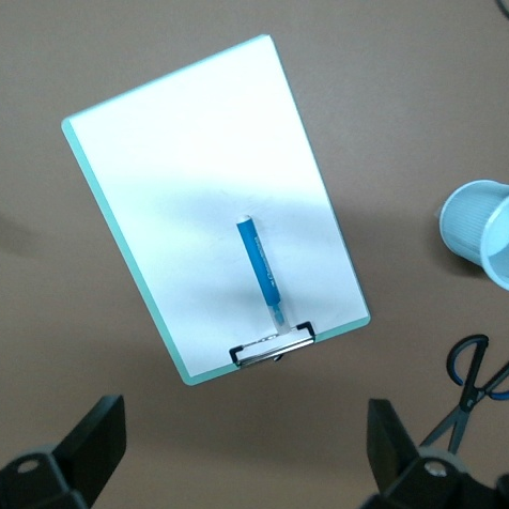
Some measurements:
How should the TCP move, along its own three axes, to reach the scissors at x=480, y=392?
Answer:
right by 24.5 cm / down by 12.8 cm / forward by 28.8 cm
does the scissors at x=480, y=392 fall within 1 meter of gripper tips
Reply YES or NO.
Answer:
YES
